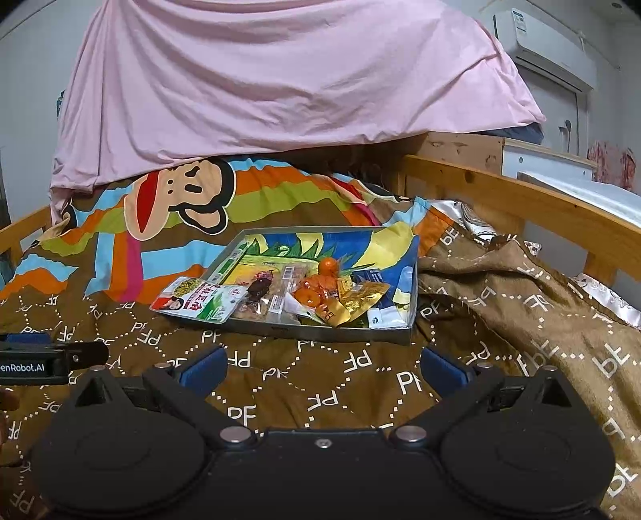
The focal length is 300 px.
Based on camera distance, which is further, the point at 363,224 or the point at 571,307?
the point at 363,224

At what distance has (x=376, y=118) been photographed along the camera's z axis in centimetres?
68.0

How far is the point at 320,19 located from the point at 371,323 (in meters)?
0.786

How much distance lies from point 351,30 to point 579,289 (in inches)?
30.35

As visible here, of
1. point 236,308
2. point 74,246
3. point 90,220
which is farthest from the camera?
point 90,220

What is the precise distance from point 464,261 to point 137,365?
457 millimetres

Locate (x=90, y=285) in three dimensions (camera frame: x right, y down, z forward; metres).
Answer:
(-0.439, 0.018, 0.438)

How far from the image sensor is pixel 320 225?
565 mm

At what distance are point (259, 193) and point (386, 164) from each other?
419 millimetres

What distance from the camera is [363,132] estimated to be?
695 mm

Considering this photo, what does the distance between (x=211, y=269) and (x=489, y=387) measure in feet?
1.686

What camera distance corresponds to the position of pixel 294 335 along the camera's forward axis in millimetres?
377

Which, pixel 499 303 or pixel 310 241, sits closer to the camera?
pixel 499 303

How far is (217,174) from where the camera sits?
689 millimetres

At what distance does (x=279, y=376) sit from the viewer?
1.064ft

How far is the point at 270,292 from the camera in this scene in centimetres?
43.4

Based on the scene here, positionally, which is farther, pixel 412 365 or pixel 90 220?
pixel 90 220

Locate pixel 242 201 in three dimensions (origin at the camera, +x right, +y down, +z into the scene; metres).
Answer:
(-0.186, -0.170, 0.654)

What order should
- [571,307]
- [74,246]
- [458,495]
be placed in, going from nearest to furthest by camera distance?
[458,495] < [571,307] < [74,246]

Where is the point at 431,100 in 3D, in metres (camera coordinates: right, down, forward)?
(0.271, -0.445, 0.628)

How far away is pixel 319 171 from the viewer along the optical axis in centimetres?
82.2

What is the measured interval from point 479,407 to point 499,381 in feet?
0.047

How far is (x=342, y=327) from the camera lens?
14.11 inches
